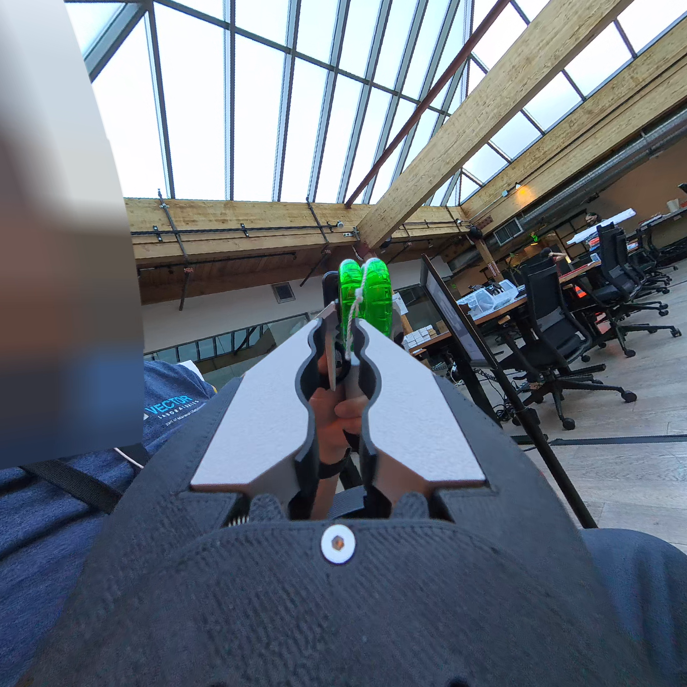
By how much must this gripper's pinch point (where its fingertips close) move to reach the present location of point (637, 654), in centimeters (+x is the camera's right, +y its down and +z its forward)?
(4.4, 5.8, -11.1)

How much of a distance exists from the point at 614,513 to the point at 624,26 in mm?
7673

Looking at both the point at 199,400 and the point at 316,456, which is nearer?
the point at 316,456

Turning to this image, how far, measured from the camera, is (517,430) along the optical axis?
2.028m

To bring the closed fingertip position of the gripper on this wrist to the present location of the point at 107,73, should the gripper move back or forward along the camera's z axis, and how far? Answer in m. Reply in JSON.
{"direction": "forward", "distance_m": 2.871}

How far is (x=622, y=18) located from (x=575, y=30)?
3.336 metres

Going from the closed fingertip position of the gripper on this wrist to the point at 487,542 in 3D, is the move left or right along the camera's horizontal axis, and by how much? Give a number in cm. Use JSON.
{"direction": "right", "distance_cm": 2.7}

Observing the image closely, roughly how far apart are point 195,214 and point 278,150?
172.4 cm

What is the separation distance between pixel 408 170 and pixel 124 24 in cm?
368.0

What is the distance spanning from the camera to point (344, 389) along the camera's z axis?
27.8cm

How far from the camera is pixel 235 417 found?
80 mm

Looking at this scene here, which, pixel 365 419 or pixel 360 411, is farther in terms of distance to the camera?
pixel 360 411

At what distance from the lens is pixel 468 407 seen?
0.273 ft

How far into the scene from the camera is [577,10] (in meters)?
2.841

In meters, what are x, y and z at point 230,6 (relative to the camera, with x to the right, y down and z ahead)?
(-1.266, -3.762, 3.222)

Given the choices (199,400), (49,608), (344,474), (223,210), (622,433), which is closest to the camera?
(49,608)

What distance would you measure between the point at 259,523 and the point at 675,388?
2.500 meters

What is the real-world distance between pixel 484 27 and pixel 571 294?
336.7cm

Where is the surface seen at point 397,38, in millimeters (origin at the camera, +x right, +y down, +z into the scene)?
(881, -4993, 4718)

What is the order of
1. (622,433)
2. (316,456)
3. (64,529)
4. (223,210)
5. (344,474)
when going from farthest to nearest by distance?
(223,210), (622,433), (344,474), (64,529), (316,456)

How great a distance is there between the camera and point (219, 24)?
3.300m

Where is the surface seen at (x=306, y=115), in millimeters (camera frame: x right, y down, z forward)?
(-596, -3630, 4593)

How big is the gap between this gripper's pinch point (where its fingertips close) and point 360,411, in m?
0.139

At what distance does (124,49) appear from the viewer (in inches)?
118.15

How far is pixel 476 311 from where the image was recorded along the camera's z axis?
2.132m

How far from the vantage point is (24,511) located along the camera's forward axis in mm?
189

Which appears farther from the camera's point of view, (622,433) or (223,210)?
(223,210)
